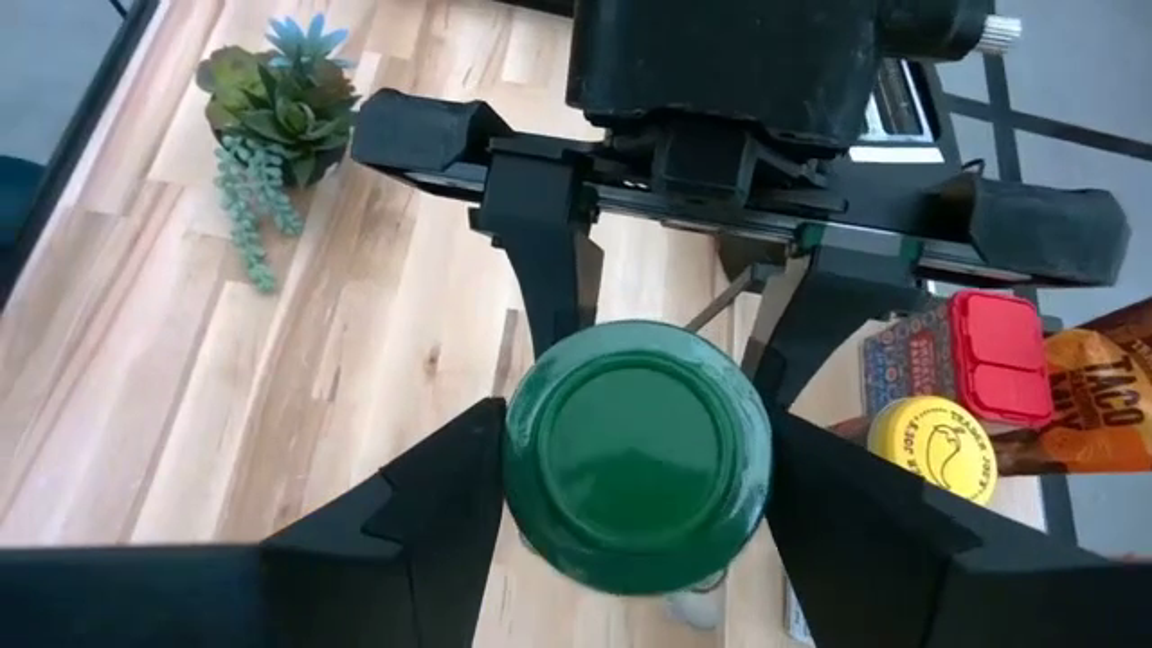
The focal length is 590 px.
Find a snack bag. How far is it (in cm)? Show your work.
Pixel: (1093, 440)
Edge pixels: (1071, 330), (1071, 472)
Size in pixels = 472 - 330 = 142 px
Actual size: about 7.4 cm
Distance from the camera = focal length * actual size / size in pixels = 590 * 7.4 / 142 = 30.7 cm
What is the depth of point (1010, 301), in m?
0.288
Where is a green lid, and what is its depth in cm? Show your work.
Pixel: (638, 443)
Edge pixels: (637, 321), (637, 593)
Size in pixels = 593 - 321 = 272 px
Actual size: about 4.3 cm
Distance from the camera = focal length * actual size / size in pixels = 590 * 4.3 / 272 = 9.3 cm
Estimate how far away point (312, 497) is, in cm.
41.7
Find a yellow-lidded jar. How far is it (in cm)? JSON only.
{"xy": [926, 434], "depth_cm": 22.8}
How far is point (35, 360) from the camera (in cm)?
41.6
